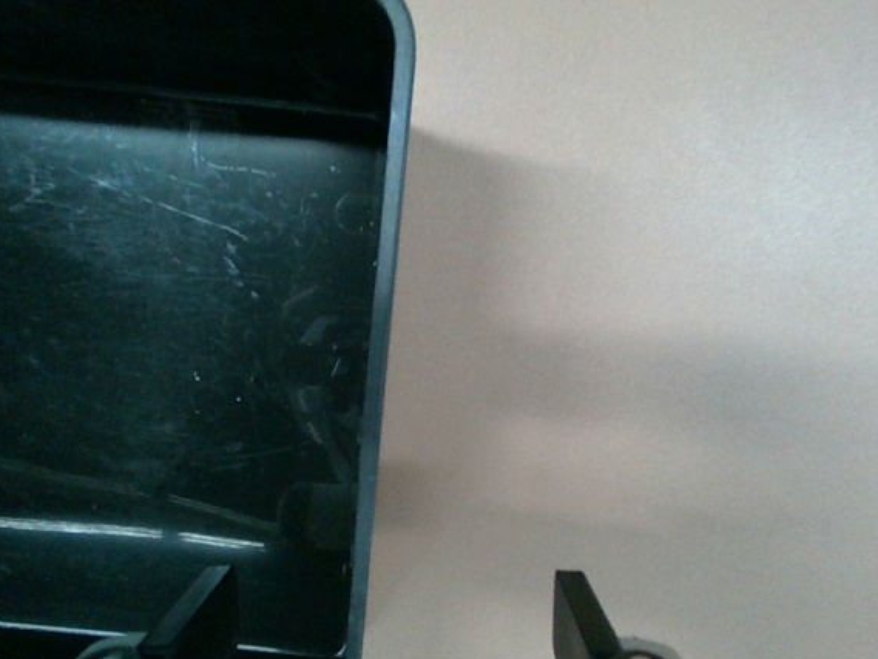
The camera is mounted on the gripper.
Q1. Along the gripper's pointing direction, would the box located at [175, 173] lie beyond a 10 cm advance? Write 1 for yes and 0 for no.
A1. 0

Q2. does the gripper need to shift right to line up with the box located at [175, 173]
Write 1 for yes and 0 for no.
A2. 0

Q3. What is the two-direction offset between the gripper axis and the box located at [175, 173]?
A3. 8.2 cm to the left, then 12.4 cm up

